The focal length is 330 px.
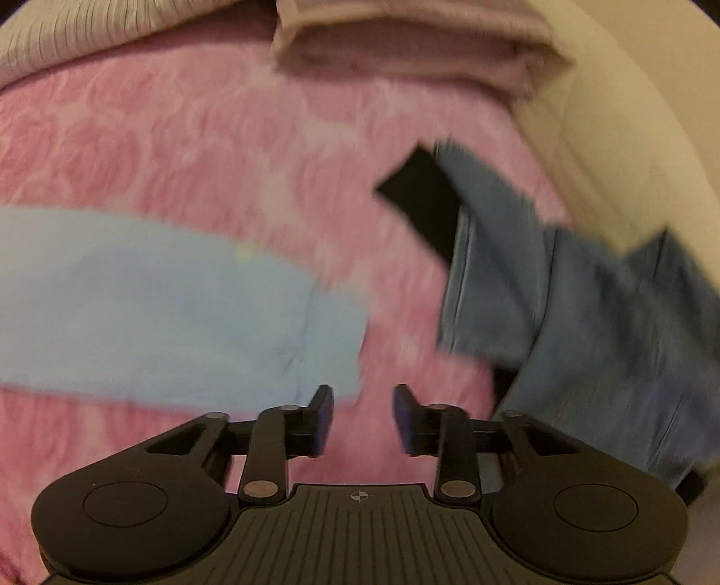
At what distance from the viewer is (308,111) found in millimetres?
354

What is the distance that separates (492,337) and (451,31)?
431 mm

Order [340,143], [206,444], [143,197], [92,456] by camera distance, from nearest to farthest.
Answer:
[206,444] → [92,456] → [143,197] → [340,143]

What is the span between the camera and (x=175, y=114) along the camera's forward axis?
0.298 m

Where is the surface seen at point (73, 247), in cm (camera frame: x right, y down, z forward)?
(-26.4, -5.9, 22.6)

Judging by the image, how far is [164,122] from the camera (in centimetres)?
29.1

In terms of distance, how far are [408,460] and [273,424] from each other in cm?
22.6

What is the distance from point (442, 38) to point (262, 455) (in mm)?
537

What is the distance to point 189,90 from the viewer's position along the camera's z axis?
31.3 cm

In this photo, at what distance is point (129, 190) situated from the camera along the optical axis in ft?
0.857

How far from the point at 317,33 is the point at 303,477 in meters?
0.496

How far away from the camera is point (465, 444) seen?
0.074m

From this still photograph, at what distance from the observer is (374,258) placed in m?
0.324

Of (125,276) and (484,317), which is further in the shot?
(484,317)

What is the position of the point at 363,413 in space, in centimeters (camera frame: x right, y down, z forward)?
(0.7, 8.8, 27.6)

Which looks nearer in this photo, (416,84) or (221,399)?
(221,399)

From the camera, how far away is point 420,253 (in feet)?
1.126

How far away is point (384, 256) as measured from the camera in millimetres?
328

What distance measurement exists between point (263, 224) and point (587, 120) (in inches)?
19.95

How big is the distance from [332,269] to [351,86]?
285 mm

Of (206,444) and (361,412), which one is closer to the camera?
(206,444)

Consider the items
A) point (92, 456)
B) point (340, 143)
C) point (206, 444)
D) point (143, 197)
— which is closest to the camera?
point (206, 444)

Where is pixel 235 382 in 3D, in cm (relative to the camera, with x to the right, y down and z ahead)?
(-9.4, 5.7, 24.9)
